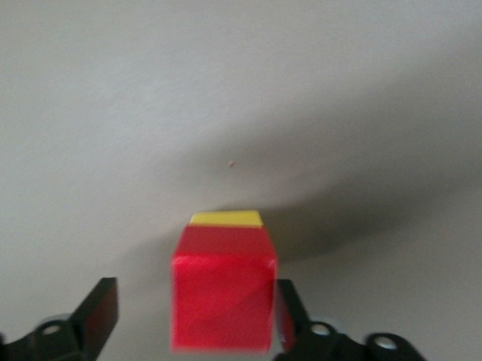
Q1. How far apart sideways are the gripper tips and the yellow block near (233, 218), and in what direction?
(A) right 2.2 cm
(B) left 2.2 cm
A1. (A) right 2.2 cm

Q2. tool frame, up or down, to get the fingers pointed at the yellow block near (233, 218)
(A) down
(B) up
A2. (B) up

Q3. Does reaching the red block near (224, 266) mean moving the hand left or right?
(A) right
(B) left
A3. (A) right

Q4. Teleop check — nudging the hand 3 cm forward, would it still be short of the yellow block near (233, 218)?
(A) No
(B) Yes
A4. (B) Yes

